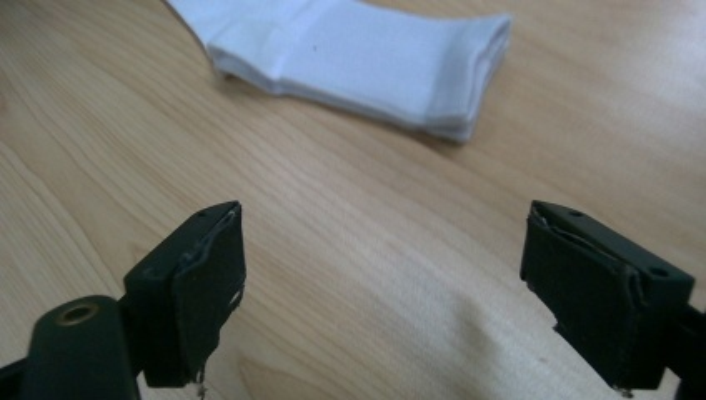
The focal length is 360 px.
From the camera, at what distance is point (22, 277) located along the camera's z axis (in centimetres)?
16.0

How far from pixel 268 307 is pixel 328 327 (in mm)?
26

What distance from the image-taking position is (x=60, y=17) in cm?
25.4

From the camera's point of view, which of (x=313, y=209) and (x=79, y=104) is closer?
(x=313, y=209)

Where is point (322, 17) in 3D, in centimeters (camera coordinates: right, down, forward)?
(-1.8, -10.8, 21.4)

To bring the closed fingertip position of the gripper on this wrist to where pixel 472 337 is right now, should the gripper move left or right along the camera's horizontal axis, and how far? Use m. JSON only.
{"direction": "right", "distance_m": 0.035}

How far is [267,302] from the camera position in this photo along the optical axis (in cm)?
14.5

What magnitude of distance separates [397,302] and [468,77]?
0.10 m

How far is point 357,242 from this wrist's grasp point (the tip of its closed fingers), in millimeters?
43

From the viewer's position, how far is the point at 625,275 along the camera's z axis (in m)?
0.07

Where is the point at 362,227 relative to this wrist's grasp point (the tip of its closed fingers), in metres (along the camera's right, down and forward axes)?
(-0.005, 0.005, 0.044)

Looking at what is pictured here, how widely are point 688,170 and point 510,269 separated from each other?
9.3 cm

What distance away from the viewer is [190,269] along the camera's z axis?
0.222 ft

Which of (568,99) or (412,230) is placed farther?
(568,99)

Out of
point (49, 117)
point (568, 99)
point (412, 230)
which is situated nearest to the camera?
point (412, 230)

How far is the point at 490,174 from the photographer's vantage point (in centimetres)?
16.3

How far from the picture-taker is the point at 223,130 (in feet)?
0.62

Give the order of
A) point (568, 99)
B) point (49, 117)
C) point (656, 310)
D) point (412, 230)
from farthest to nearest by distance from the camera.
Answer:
1. point (49, 117)
2. point (568, 99)
3. point (412, 230)
4. point (656, 310)

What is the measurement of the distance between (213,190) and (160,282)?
0.382 ft

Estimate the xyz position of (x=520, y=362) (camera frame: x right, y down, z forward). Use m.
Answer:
(0.059, 0.057, 0.127)

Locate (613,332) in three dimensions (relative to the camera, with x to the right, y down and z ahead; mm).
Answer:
(50, 25, 68)

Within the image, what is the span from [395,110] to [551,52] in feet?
0.31

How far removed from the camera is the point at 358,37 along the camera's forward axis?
207 mm

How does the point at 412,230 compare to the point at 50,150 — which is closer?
the point at 412,230

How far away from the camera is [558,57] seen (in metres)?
0.19

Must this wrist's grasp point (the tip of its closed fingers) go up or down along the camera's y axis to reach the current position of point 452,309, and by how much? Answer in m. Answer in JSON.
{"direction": "down", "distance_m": 0.035}

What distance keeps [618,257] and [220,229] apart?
0.08m
